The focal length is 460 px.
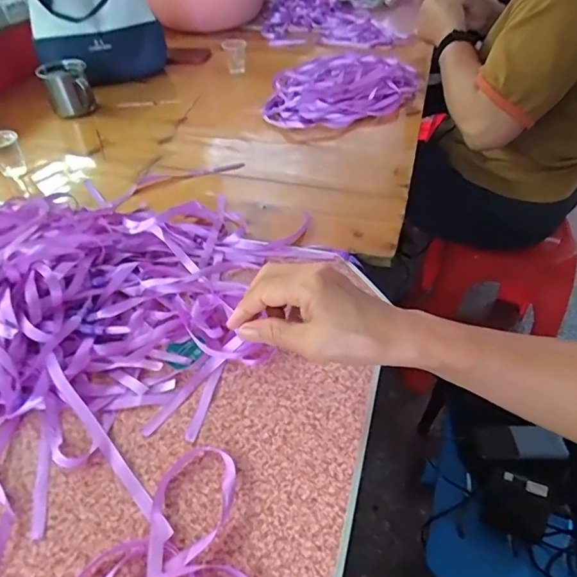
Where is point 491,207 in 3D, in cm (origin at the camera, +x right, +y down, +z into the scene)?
(38.6, -15.4, 87.1)

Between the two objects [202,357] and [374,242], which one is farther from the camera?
[374,242]

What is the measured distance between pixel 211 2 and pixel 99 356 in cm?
103.3

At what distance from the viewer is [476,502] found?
638 millimetres

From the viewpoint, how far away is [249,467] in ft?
1.183

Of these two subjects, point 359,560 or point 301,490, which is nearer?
point 301,490

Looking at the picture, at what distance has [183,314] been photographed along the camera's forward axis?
446 mm

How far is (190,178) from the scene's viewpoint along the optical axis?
660 mm

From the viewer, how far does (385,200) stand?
23.76 inches

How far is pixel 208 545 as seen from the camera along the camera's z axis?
31.9cm

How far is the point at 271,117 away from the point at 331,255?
373 mm

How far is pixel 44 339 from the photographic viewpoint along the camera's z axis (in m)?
0.411

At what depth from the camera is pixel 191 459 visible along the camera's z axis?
0.367 m

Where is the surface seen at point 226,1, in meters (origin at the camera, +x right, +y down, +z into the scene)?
(-0.152, -0.706, 1.126)

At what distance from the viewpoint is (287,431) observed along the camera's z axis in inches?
14.99

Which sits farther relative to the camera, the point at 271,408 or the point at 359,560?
the point at 359,560

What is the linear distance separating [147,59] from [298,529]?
3.075 feet

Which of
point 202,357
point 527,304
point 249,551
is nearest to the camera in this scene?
point 249,551

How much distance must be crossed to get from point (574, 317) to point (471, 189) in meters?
0.711

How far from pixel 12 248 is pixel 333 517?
1.233ft

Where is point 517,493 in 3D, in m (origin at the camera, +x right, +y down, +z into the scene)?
(0.310, 0.279, 0.621)

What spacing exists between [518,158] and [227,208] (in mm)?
513

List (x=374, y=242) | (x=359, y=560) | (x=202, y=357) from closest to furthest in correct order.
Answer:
(x=202, y=357) → (x=374, y=242) → (x=359, y=560)
